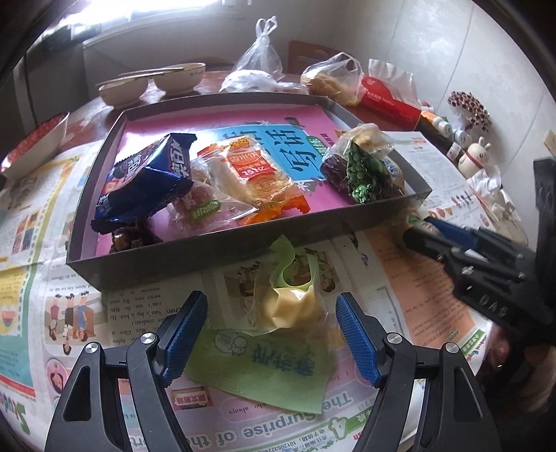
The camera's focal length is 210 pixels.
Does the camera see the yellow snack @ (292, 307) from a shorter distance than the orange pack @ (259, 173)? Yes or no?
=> yes
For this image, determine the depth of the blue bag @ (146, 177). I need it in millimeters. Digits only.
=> 88
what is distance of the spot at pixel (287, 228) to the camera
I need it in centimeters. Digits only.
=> 12.3
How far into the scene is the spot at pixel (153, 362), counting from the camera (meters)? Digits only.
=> 0.062
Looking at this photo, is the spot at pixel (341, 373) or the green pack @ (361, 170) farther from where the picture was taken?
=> green pack @ (361, 170)
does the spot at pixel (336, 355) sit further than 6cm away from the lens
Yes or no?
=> yes
